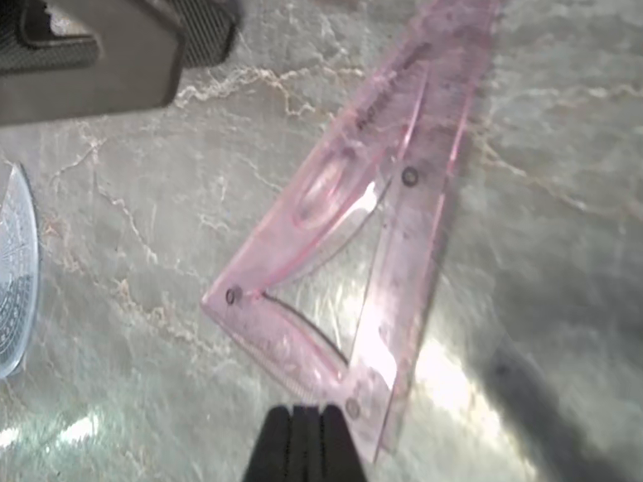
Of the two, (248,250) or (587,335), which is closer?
(587,335)

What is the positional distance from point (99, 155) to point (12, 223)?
0.092 metres

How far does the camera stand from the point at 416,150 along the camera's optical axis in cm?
12.2

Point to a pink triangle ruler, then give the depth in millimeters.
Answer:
(376, 177), 130 millimeters

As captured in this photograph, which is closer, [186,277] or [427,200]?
[427,200]

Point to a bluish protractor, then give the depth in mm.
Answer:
(11, 297), 274 mm

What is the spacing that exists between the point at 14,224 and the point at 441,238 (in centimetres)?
23.2

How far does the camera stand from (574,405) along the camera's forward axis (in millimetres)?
108

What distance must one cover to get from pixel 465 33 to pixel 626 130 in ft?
0.115

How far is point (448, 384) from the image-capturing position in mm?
124

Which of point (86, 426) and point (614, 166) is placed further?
point (86, 426)

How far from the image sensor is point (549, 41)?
0.101m

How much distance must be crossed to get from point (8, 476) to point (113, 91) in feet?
0.813

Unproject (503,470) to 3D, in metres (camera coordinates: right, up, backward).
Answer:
(0.034, -0.039, -0.118)

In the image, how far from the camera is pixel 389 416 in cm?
13.4

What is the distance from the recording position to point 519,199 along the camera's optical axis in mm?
109

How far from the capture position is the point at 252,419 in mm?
165

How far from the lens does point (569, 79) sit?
0.329 feet

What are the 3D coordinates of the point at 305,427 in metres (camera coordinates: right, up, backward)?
(-0.003, -0.027, -0.097)
